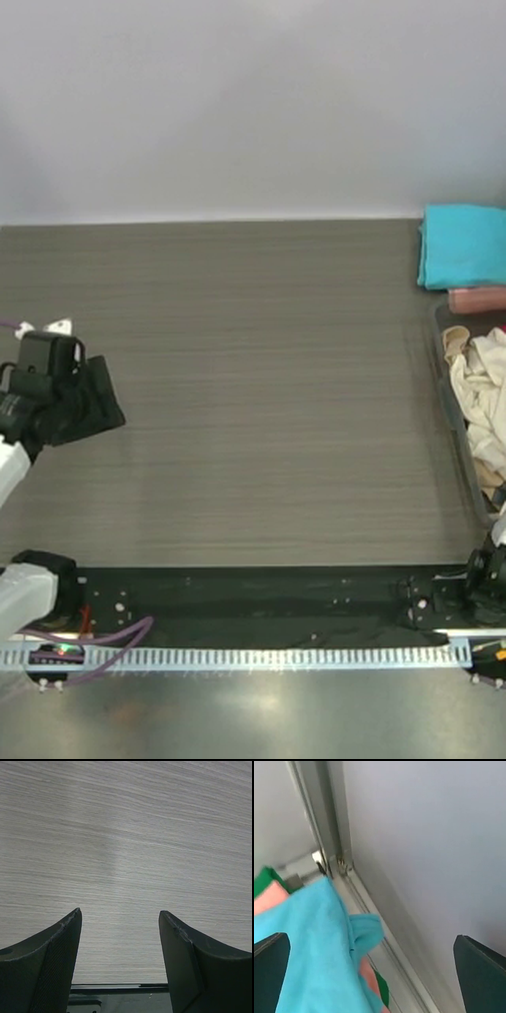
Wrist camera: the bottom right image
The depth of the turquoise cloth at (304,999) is 215 millimeters.
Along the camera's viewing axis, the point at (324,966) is 225 millimeters out.
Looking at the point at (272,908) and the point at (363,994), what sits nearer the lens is the point at (363,994).
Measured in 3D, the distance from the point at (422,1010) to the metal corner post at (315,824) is 205 millimeters.
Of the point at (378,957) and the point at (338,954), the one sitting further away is the point at (378,957).
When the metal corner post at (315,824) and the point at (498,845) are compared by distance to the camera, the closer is the point at (498,845).
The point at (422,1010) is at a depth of 291 millimeters.
